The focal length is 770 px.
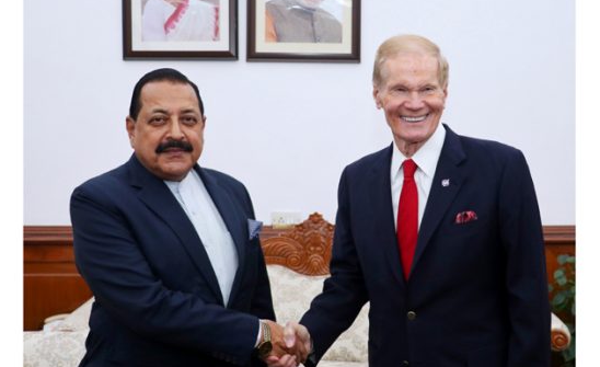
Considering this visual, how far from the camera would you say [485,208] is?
6.21 ft

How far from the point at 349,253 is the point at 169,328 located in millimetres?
586

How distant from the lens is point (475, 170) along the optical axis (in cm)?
194

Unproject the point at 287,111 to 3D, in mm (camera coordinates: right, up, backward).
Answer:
(-66, 376, -3992)

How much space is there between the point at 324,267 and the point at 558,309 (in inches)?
45.9

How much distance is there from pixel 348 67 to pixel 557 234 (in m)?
1.39

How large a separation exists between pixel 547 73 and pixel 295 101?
52.0 inches

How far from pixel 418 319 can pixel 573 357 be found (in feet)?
6.56

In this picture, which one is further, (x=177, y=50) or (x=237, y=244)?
(x=177, y=50)

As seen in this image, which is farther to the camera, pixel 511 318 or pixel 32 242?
pixel 32 242

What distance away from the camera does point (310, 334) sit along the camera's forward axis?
2.25 m

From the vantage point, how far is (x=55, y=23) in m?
4.00

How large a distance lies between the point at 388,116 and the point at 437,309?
0.51 metres

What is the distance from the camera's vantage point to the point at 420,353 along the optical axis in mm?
1916

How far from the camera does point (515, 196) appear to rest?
1878 millimetres

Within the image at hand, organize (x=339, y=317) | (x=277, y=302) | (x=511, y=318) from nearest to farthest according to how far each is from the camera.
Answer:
(x=511, y=318)
(x=339, y=317)
(x=277, y=302)

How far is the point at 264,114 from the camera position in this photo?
3991 millimetres

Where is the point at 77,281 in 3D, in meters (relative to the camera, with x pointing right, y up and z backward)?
(-1.17, -0.51, -4.02)

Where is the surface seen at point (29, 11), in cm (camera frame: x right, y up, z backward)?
(-141, 90, -400)

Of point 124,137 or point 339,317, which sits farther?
point 124,137

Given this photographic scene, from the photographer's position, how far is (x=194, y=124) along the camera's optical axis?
6.59 feet

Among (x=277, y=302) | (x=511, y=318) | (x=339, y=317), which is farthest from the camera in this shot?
(x=277, y=302)

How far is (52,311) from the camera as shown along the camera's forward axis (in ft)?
13.2
